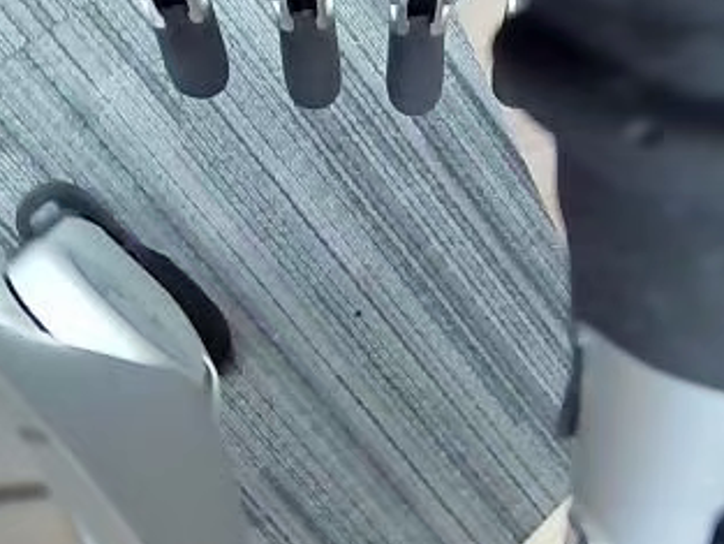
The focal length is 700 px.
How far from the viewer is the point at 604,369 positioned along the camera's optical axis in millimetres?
57

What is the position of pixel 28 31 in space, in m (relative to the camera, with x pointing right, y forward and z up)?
(-0.253, 0.534, 0.185)

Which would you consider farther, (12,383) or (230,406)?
(230,406)

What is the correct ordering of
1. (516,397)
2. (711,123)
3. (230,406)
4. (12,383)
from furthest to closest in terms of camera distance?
1. (516,397)
2. (230,406)
3. (12,383)
4. (711,123)

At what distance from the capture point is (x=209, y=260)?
1.901 feet

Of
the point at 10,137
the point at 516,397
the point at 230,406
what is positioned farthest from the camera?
the point at 516,397

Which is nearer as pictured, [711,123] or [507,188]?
[711,123]

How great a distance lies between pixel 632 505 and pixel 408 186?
0.563 m

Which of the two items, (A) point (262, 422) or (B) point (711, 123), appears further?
(A) point (262, 422)

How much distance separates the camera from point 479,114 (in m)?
0.632

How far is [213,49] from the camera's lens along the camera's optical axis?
165 millimetres

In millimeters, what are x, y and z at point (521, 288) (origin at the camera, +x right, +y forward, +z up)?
(149, 651, -13)

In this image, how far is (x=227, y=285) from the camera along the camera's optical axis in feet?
1.916

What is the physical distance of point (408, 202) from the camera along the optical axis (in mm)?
619

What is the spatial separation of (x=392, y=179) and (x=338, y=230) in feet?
0.216

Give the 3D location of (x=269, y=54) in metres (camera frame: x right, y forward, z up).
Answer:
(-0.078, 0.582, 0.184)

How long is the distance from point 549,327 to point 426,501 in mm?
194

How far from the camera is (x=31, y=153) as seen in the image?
54.1 centimetres

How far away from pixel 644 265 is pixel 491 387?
619 millimetres

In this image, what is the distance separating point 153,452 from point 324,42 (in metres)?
0.105

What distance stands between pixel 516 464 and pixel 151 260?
375mm

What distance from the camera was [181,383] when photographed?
16.3cm

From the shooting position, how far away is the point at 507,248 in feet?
2.117
